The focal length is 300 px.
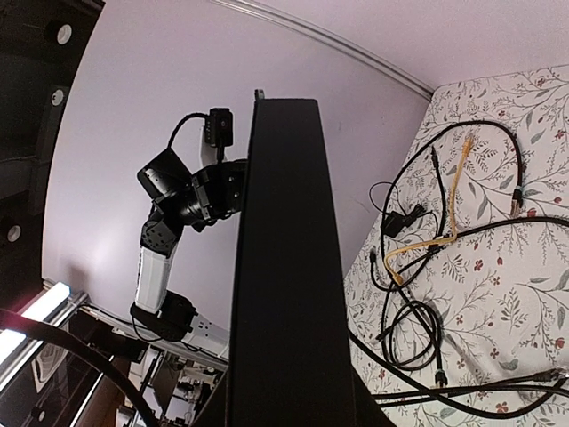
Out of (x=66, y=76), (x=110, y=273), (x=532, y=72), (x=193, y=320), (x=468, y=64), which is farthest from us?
(x=66, y=76)

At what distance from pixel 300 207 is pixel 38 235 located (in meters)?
3.420

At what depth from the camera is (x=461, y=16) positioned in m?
0.334

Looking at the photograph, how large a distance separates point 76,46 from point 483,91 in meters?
3.121

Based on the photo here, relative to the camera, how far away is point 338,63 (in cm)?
69.3

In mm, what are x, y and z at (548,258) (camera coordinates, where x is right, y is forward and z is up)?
(293, 247, -52)

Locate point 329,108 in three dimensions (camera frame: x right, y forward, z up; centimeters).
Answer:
(10.9, 72.6, 26.0)

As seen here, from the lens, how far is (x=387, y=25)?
0.491 m

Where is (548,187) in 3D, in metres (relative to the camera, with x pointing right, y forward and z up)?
(0.323, 0.273, 0.030)

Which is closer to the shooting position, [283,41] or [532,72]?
[532,72]

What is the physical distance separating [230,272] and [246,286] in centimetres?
79.7

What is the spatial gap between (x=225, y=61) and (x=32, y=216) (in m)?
2.866

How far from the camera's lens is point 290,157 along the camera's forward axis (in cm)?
9.5

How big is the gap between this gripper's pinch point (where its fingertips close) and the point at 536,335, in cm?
30.4

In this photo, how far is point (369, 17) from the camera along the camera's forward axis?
49.4 cm

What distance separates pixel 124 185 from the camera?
76.0 centimetres

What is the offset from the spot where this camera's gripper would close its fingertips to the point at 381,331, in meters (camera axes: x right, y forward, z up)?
(0.174, 0.412, -0.165)

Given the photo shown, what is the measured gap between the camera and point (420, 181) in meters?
0.602

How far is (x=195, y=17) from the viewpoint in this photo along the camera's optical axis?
2.097 feet

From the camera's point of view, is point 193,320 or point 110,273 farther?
point 110,273

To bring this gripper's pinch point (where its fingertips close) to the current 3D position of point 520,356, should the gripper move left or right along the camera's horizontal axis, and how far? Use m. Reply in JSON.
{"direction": "right", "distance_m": 0.251}

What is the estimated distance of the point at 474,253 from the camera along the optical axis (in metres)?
0.376

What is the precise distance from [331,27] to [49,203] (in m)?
0.962

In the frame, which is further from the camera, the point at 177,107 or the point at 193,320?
the point at 177,107

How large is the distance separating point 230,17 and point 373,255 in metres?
0.683

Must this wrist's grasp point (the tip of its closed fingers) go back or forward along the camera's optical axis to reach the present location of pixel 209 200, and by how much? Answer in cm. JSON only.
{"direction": "forward", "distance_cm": 28.5}

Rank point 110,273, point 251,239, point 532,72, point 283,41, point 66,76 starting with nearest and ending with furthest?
point 251,239
point 532,72
point 283,41
point 110,273
point 66,76
